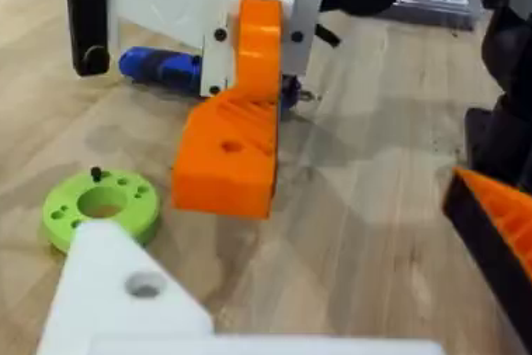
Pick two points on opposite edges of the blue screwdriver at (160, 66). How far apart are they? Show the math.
Real span ~ 4.1 cm
Edge pixels: (158, 85), (163, 49)
Span in pixels = sqrt((163 - 158)**2 + (85 - 49)**2) = 36 px
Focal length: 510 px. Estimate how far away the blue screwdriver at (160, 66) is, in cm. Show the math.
Distance = focal length * real span / span in pixels = 510 * 4.1 / 36 = 58.1 cm
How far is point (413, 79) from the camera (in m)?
0.636
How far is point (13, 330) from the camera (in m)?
0.322
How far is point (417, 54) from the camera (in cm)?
70.0
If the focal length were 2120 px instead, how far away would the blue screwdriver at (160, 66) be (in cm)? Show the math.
Distance = focal length * real span / span in pixels = 2120 * 4.1 / 36 = 241.4 cm
